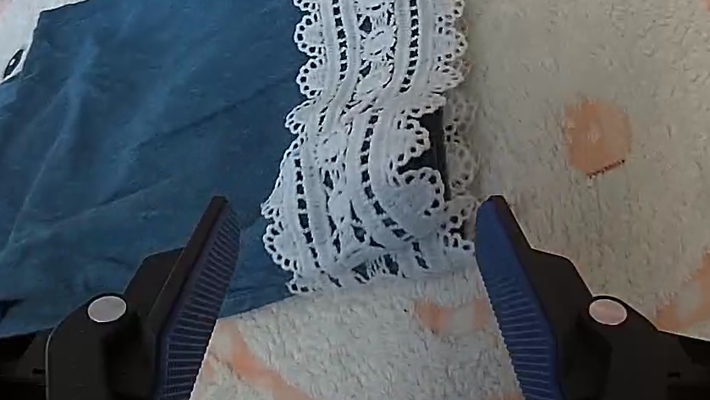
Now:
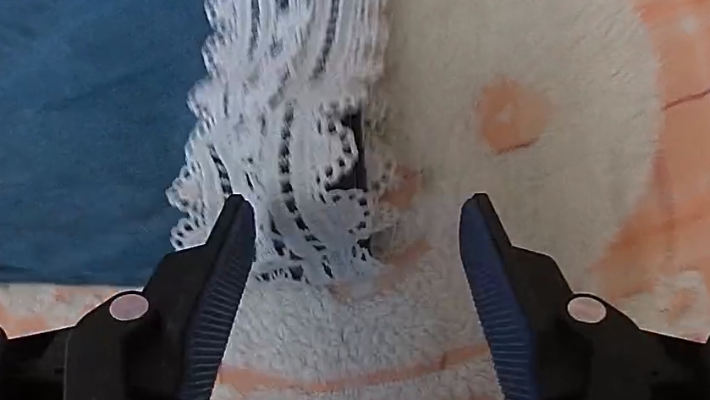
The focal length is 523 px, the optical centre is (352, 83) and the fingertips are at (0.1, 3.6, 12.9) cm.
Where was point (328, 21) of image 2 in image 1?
[410, 35]
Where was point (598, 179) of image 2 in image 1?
[688, 189]
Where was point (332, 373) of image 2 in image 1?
out of view
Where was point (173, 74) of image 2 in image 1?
[270, 101]
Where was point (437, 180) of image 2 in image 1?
[531, 209]
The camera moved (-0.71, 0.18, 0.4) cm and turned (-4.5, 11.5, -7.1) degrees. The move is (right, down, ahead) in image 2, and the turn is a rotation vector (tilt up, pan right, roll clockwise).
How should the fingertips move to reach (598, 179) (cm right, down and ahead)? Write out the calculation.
In image 1: (688, 189)
Lens distortion: too large to triangulate
Estimated depth ~ 14.6 cm
Right of the camera ~ 7.6 cm
Down from the camera ~ 2.9 cm
Offset = (right, down, depth) - fingertips = (7.6, 2.9, 14.6) - (0.1, 3.6, 12.9) = (7.5, -0.7, 1.7) cm
Is that point where the fingertips would close? no
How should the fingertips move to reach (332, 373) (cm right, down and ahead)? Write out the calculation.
In image 1: out of view, so can't triangulate
Estimated depth ~ 13.9 cm
Right of the camera ~ -0.6 cm
Down from the camera ~ 8.7 cm
Offset = (right, down, depth) - fingertips = (-0.6, 8.7, 13.9) - (0.1, 3.6, 12.9) = (-0.7, 5.1, 1.0) cm
Is that point where the fingertips would close? no
